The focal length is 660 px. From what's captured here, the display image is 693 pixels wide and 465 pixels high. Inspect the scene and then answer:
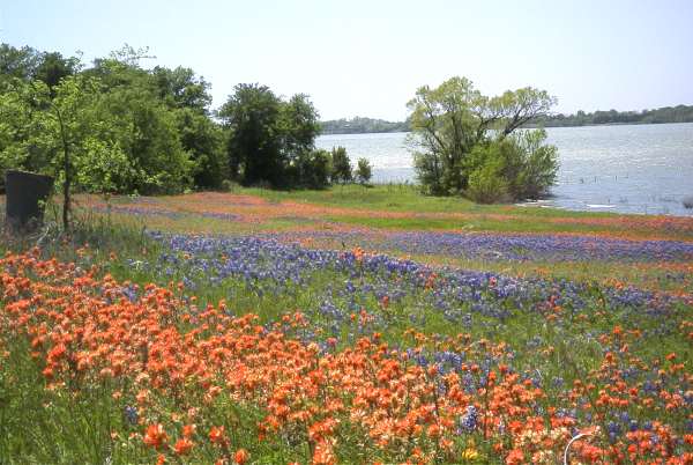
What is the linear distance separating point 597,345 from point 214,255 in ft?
23.0

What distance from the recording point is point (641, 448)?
4.06 m

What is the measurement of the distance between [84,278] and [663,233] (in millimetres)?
33676

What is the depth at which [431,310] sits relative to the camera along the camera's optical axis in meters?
11.1

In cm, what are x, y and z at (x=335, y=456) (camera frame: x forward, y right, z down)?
(385, -6, 131)

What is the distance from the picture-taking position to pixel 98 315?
571cm

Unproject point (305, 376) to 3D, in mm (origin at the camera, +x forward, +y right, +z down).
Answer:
(4930, -307, 1075)

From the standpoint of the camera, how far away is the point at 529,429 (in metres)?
4.12

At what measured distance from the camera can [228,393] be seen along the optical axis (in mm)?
4805

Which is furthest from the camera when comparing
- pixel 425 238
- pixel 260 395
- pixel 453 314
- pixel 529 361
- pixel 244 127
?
pixel 244 127

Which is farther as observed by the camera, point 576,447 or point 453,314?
point 453,314

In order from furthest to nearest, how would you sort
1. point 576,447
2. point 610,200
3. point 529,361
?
point 610,200 > point 529,361 > point 576,447

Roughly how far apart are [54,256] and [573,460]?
8674mm

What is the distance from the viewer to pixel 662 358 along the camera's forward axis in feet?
33.9

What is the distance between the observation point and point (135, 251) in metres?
12.0

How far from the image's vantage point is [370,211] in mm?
47438

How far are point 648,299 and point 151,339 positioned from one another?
11.1 m

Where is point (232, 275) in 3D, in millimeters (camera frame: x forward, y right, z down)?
(11148, -1924, 733)

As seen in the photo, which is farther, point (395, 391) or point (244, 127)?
point (244, 127)

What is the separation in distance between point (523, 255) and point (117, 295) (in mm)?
16751

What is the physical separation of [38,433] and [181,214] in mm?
26213

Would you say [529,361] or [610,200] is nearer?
[529,361]

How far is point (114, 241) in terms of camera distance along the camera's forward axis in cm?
1257
